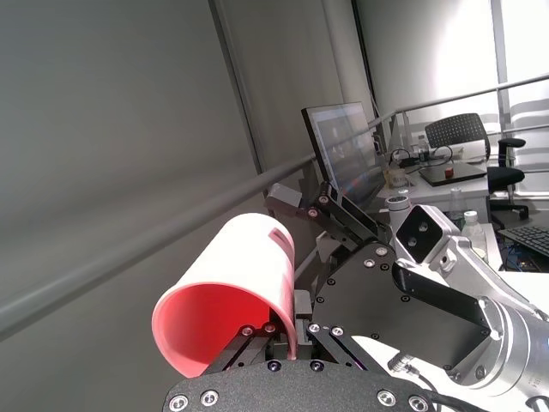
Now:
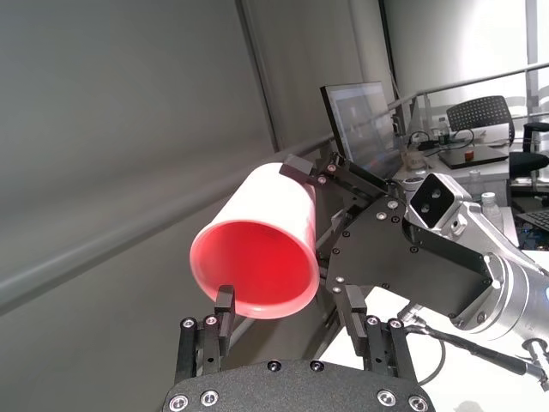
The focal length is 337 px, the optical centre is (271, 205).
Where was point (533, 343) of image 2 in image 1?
[538, 401]
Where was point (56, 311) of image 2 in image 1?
[21, 353]
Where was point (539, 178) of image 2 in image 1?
[516, 192]
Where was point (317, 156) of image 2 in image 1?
[300, 176]
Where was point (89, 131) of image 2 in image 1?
[62, 158]
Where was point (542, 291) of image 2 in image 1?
[544, 342]
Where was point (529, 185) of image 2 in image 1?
[507, 199]
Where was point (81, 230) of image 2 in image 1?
[52, 262]
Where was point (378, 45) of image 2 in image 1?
[357, 66]
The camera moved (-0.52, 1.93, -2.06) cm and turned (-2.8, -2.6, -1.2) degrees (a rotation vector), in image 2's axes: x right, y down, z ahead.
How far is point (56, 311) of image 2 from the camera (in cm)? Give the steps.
In image 1: (21, 353)
Lens distortion: small
With the camera's turn undone = (21, 353) rotated by (2.8, 2.6, 1.2) degrees = (46, 325)
Parallax in y = 325 - 311 = 14 px
Pixels from centre = 325 - 205 = 120 px
Depth = (focal length * move down - pixels from centre * move ahead) / parallax = (337 * 1.93 - 120 * (-2.06)) / 14 = (650.41 - (-247.2)) / 14 = 897.61 / 14 = 64.1 cm
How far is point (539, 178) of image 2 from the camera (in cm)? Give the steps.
In image 1: (516, 192)
Lens distortion: small
With the camera's turn undone = (516, 192) rotated by (2.8, 2.6, 1.2) degrees = (541, 180)
Parallax in x = 541 - 539 = 2 px, too small to triangulate
Estimated depth: about 273.0 cm
